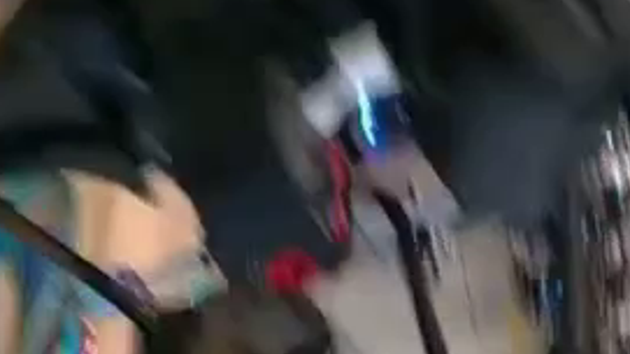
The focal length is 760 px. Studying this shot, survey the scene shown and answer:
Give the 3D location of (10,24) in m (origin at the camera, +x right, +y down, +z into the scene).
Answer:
(-0.090, -0.045, 0.237)

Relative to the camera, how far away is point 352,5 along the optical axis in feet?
0.770

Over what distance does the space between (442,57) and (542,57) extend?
31 millimetres

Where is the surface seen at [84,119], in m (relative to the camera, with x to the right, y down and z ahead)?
(-0.072, -0.017, 0.249)

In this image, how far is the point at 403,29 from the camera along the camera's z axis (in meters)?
0.231

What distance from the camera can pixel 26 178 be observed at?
0.265 meters

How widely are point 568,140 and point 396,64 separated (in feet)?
0.187

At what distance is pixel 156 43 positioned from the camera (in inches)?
9.07

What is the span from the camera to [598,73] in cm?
19.9

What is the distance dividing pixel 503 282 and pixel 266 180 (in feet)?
16.679

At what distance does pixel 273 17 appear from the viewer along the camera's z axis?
9.16 inches

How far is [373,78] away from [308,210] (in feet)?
0.158

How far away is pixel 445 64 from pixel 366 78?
1.08 inches

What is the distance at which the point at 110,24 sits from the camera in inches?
8.95

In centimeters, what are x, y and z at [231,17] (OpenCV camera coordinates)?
(-2.4, -4.6, 23.1)

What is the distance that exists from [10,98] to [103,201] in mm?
259

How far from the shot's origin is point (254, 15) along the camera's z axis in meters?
0.232

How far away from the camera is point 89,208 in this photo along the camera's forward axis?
47.9 cm
